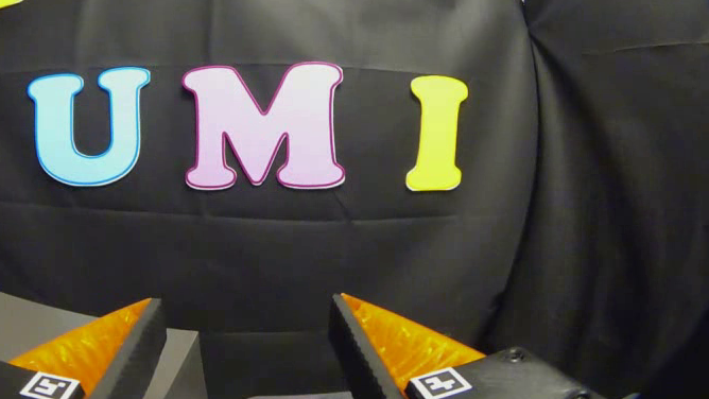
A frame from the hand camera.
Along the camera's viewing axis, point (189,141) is 72.6cm out.
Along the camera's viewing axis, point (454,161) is 96.1cm out.
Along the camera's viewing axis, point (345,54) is 79.6cm out.
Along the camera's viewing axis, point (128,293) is 73.7cm out.
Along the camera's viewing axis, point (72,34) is 56.4cm out.
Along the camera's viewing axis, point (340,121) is 82.6cm out.
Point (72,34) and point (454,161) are 115.1cm apart.
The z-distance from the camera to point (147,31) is 63.7cm.
